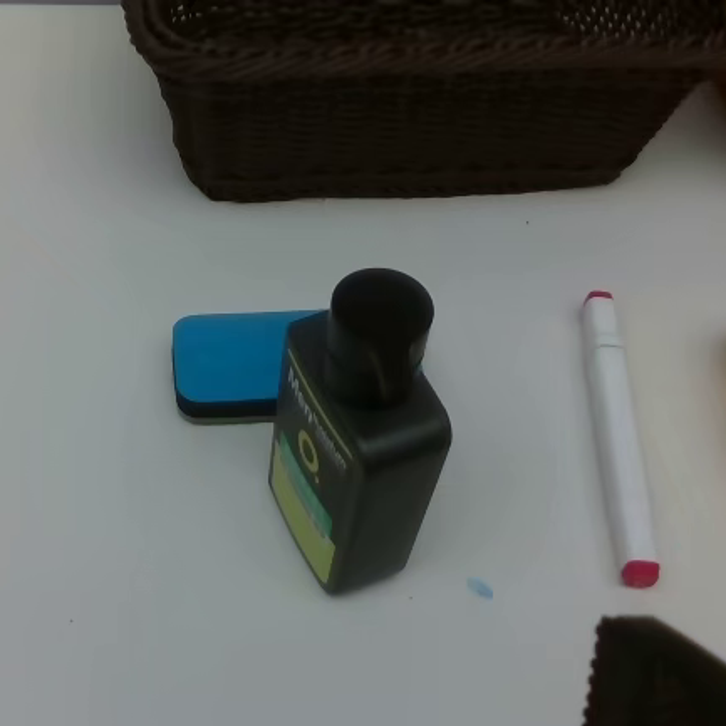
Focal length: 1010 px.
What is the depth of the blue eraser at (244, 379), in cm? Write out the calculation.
Actual size ≈ 5.0 cm
Opposite edges: (244, 314), (244, 420)
Apparent size = 420 - 314 = 106 px
Depth = focal length · actual size / apparent size = 1010 · 5.0 / 106 = 47.6 cm
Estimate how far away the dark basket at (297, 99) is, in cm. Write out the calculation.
Actual size ≈ 24.6 cm
Opposite edges: (166, 100), (679, 100)
Apparent size = 679 - 166 = 513 px
Depth = focal length · actual size / apparent size = 1010 · 24.6 / 513 = 48.4 cm
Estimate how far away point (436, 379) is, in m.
0.468
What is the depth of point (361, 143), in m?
0.491
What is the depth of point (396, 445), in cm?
32.3
